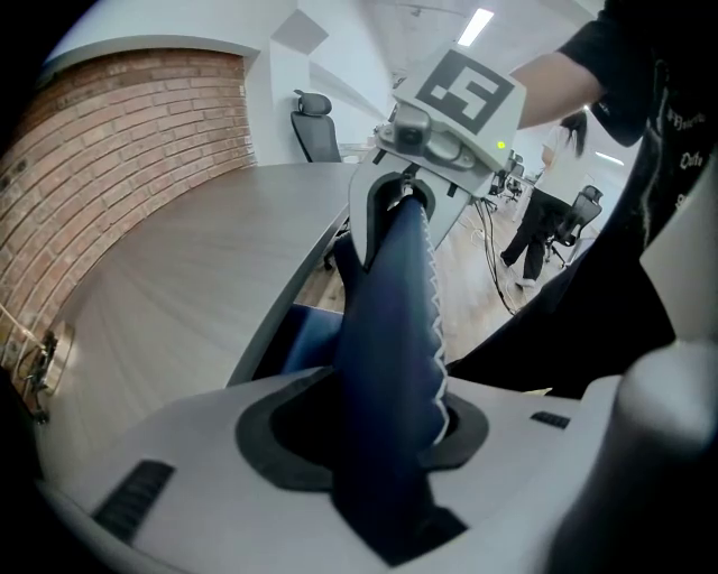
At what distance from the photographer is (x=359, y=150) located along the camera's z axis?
1.217 m

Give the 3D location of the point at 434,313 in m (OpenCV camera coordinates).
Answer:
(0.037, 0.014, 0.079)

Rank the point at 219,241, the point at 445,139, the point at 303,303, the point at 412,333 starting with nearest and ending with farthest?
the point at 412,333
the point at 445,139
the point at 219,241
the point at 303,303

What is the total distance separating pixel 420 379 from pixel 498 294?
1.519m

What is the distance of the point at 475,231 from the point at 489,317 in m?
1.306

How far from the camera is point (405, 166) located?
0.123 meters

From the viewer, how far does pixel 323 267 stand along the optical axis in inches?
49.19

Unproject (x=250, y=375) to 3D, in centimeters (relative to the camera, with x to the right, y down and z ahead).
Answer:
(-8.4, 7.0, 11.0)

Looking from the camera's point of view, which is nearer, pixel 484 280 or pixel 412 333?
pixel 412 333

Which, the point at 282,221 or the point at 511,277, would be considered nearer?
the point at 282,221

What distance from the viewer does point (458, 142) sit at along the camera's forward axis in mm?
96

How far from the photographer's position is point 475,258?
1418 mm

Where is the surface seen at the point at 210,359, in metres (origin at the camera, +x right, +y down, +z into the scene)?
(-0.112, 0.056, 0.097)

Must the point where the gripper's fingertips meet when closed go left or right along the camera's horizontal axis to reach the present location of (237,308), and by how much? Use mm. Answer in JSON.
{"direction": "left", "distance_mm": 115}

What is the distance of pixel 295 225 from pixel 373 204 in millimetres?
135

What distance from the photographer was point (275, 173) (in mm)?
490

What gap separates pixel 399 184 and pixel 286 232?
6.14 inches

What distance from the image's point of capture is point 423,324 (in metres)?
0.076

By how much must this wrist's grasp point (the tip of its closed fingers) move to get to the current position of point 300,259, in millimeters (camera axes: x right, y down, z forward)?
(-71, -81, 66)

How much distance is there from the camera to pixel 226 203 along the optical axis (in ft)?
1.017

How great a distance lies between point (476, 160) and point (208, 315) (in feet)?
0.867

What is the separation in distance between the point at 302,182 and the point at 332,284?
797 millimetres

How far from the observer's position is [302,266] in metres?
0.173

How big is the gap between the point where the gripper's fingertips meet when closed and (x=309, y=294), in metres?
1.023

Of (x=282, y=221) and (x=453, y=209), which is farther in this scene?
(x=282, y=221)

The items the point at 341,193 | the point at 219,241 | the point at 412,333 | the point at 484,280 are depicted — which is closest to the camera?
the point at 412,333

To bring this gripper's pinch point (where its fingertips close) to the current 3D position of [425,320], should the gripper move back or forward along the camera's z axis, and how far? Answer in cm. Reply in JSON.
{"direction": "back", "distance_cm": 3.3}
